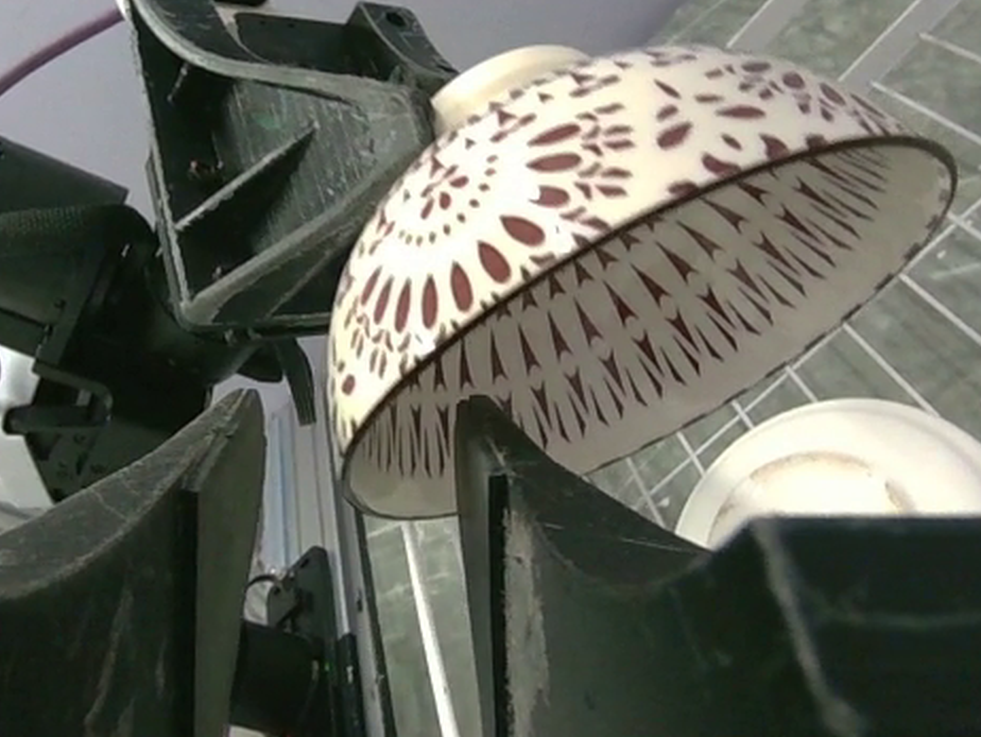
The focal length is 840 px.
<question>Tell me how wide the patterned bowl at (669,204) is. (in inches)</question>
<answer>around 3.4 in</answer>
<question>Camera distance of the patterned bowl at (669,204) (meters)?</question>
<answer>around 0.098 m</answer>
